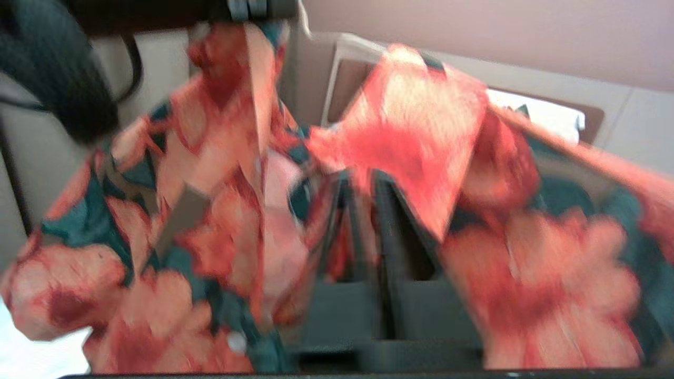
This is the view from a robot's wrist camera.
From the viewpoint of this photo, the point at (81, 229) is 280 millimetres away.
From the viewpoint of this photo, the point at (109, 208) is 272 millimetres away.
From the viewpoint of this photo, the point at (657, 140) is 1323 millimetres away.
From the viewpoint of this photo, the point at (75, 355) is 472 millimetres away.
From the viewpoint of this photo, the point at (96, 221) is 277 millimetres away.
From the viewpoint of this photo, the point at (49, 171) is 982 millimetres away.
